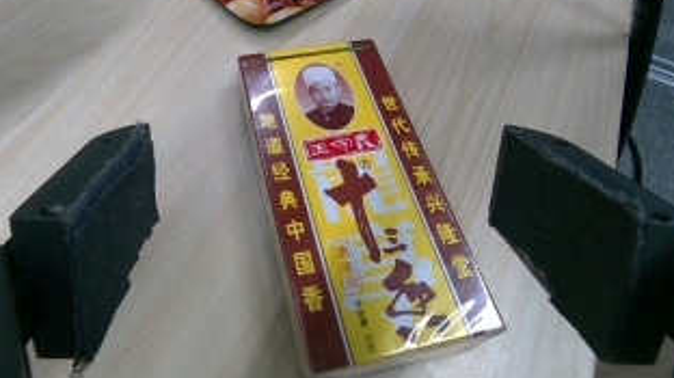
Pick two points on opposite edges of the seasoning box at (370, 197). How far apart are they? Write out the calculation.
Physical span ≈ 5.9 cm
Edges: (270, 223), (437, 181)
Apparent span = √((437 - 270)² + (223 - 181)²) = 172 px
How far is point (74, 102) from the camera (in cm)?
20.2
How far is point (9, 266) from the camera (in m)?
0.065
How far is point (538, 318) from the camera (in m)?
0.159
